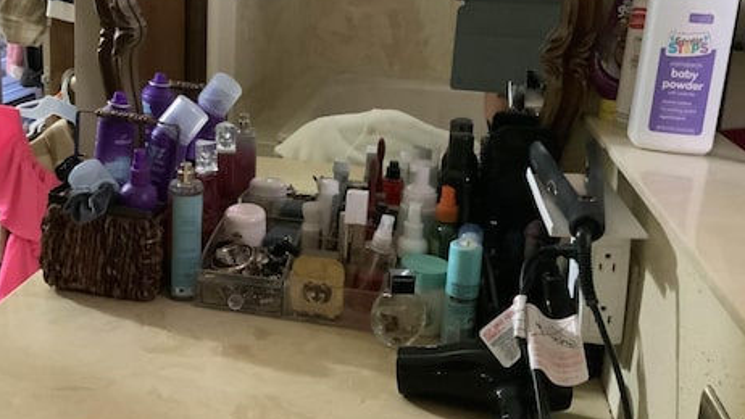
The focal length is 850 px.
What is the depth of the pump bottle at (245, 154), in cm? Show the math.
Opposite edges: (241, 112), (240, 196)
True size ≈ 13.8 cm
Size in the image = √((241 - 240)² + (196 - 112)²) = 84 px
Distance from the camera = focal length × true size / size in the image = 850 × 13.8 / 84 = 139.6 cm
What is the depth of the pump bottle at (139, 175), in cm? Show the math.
Opposite edges: (136, 148), (144, 211)
True size ≈ 8.7 cm
Size in the image = √((144 - 136)² + (211 - 148)²) = 64 px
Distance from the camera = focal length × true size / size in the image = 850 × 8.7 / 64 = 115.5 cm
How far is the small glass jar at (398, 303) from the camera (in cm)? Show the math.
Opposite edges: (397, 267), (397, 347)
True size ≈ 10.2 cm
Size in the image = 347 - 267 = 80 px
Distance from the camera = focal length × true size / size in the image = 850 × 10.2 / 80 = 108.4 cm
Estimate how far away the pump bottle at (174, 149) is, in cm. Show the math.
Opposite edges: (205, 112), (158, 199)
True size ≈ 14.7 cm
Size in the image = √((205 - 158)² + (199 - 112)²) = 99 px
Distance from the camera = focal length × true size / size in the image = 850 × 14.7 / 99 = 126.2 cm
